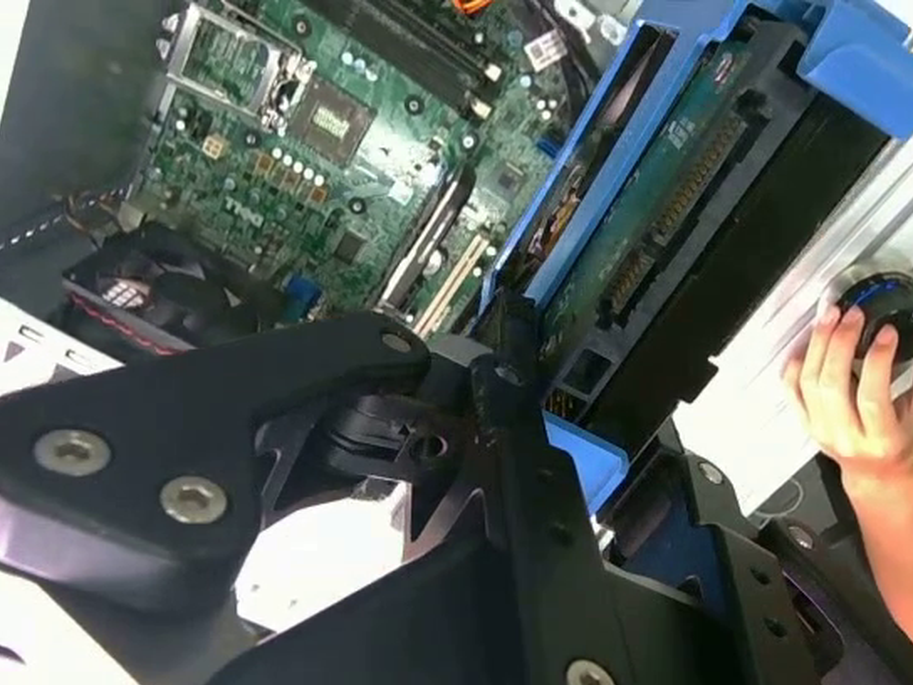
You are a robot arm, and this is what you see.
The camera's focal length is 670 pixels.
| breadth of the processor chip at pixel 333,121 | 4.1 cm. |
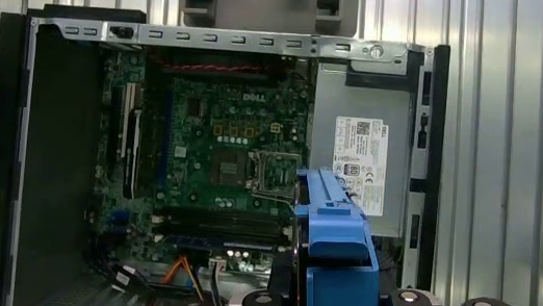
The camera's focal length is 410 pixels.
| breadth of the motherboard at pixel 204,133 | 23.8 cm. |
